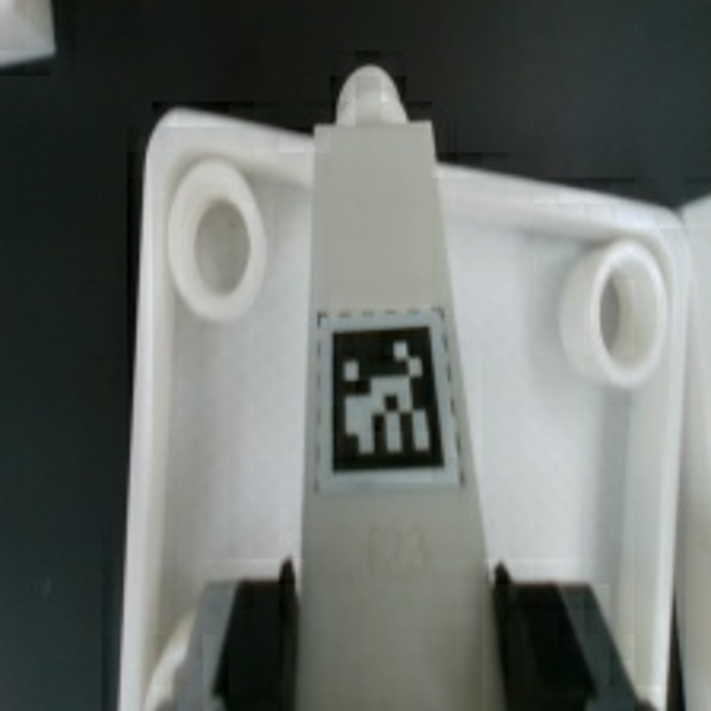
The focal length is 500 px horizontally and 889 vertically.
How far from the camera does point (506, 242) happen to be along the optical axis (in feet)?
0.729

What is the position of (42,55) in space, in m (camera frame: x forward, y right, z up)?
(0.203, -0.129, 0.067)

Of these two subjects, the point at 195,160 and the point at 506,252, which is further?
the point at 506,252

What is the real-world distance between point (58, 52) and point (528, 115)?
198mm

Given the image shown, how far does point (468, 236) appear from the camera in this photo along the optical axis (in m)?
0.221

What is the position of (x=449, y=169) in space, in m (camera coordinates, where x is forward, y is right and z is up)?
(0.208, 0.037, 0.042)

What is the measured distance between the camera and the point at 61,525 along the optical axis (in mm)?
206

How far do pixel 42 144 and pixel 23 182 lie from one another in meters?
0.012

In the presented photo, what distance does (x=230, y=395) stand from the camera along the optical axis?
0.211m

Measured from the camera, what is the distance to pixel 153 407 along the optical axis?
0.640ft

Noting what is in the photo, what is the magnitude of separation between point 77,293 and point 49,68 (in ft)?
0.172

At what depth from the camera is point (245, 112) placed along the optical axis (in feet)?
0.694

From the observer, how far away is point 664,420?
21.6 cm

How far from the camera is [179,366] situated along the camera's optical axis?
208 millimetres

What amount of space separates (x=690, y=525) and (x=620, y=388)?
0.138 ft

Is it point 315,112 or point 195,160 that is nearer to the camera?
point 195,160

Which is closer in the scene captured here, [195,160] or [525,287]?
[195,160]

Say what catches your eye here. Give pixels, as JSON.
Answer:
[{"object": "leg", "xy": [388, 318]}]
